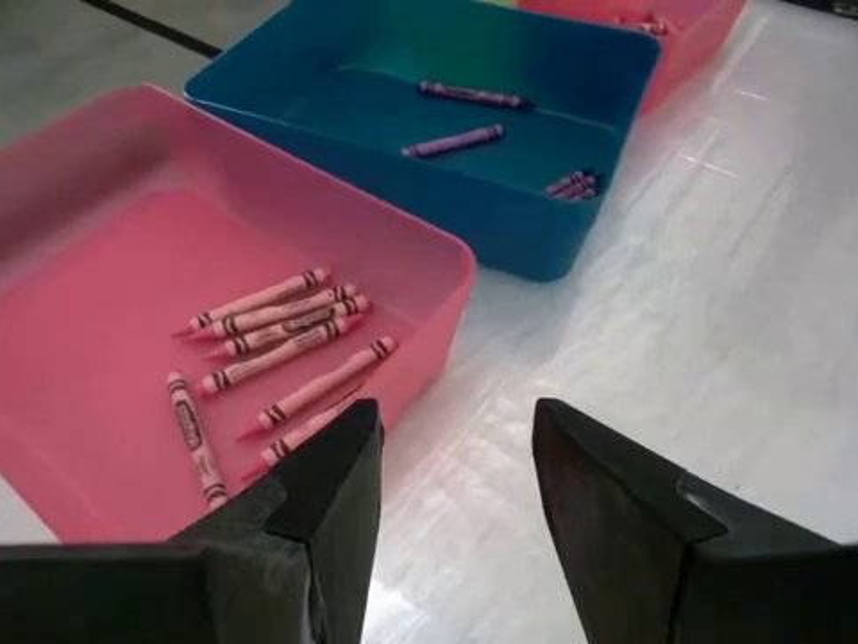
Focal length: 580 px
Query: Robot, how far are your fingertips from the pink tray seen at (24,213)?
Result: I estimate 0.336 meters.
